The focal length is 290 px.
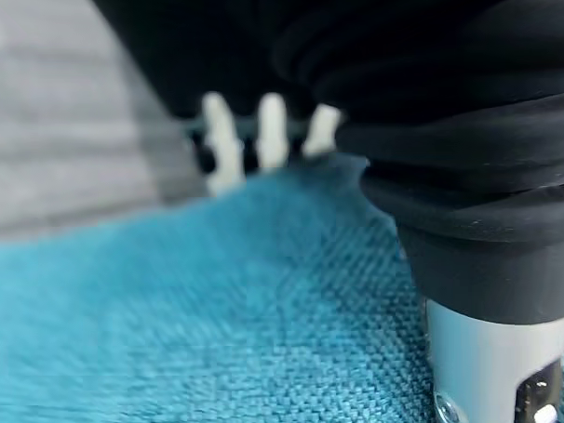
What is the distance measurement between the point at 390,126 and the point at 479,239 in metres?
0.033

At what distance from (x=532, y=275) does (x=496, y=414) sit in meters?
0.045

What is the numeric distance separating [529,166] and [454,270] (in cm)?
2.9

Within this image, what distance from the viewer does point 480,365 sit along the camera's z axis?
3.10 inches

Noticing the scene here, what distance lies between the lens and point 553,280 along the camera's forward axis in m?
0.068

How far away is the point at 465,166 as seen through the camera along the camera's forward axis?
0.203 ft

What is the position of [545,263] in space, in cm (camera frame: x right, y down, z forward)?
(6.1, 1.2, 6.7)

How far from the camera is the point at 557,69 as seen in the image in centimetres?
5.4

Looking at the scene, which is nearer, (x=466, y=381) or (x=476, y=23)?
(x=476, y=23)

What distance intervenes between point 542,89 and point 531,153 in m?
0.012

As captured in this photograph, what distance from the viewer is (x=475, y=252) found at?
70 mm

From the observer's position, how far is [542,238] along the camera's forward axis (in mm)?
63

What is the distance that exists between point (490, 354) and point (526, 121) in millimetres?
61

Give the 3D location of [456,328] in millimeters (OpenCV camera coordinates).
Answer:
(49, 33, 80)

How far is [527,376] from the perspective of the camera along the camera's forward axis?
0.250ft

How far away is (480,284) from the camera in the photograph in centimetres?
7.2

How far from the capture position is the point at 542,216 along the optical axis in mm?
61

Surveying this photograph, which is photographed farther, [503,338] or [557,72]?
[503,338]

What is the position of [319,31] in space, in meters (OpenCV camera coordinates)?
(0.009, -0.041, 0.070)

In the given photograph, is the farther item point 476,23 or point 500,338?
point 500,338

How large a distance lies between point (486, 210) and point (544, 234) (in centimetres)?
1.3
